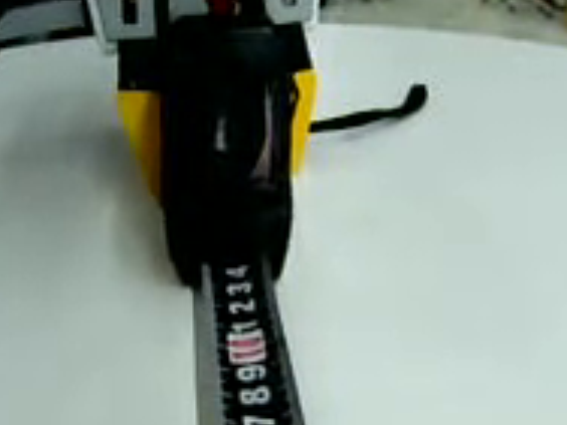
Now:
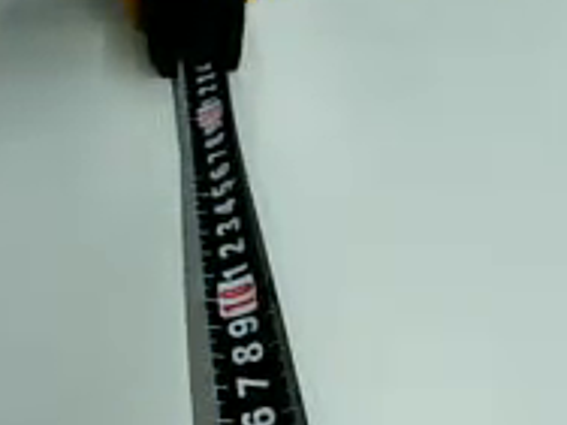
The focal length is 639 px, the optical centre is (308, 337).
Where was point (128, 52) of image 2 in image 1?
[145, 225]
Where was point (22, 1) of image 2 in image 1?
[28, 143]
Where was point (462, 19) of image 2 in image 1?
[539, 202]
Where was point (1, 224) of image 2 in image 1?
out of view
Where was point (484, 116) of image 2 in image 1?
out of view
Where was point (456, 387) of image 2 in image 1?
out of view
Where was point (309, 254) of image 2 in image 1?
out of view
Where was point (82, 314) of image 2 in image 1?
out of view
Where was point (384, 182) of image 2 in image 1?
out of view
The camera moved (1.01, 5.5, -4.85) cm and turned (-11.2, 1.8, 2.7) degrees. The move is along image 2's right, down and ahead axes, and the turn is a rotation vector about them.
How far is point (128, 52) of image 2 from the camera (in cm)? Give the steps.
Match in image 1: (145, 225)
Lens distortion: too large to triangulate
Estimated depth ≈ 28.5 cm
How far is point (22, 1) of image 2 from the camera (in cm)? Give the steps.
Match in image 1: (28, 143)
Lens distortion: too large to triangulate
Estimated depth ≈ 33.9 cm
